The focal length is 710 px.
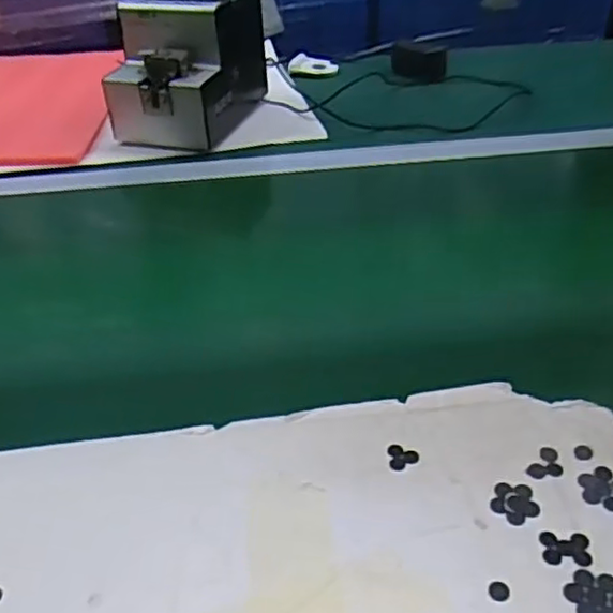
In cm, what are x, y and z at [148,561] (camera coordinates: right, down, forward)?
(-8.4, 13.5, 37.9)

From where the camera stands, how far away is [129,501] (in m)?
0.409

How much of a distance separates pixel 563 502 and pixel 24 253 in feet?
3.603

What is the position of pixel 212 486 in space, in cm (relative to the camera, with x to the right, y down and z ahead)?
(-5.4, 10.4, 41.3)

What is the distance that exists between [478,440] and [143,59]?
582mm

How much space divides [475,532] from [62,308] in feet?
3.632

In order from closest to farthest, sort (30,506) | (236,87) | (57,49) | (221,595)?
(221,595), (30,506), (236,87), (57,49)

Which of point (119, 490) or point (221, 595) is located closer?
point (221, 595)

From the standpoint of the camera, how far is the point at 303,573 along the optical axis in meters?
0.365

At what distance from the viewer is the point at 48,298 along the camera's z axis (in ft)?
4.325

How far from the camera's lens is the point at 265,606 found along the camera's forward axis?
352mm

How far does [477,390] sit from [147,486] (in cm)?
21.3

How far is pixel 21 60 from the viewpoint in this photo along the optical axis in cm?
108.5

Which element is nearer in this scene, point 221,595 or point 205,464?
point 221,595

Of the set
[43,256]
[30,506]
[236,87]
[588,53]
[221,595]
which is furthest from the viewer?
[43,256]

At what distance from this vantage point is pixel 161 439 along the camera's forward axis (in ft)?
1.446

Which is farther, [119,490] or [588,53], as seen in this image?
[588,53]

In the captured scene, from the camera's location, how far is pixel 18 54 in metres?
1.122

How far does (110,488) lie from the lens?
415 mm

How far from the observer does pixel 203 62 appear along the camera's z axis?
0.793 metres

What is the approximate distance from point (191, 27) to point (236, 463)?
0.548 m

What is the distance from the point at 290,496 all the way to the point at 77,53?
927 millimetres

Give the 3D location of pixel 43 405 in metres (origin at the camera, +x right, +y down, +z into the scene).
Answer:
(-0.414, 0.156, 1.115)
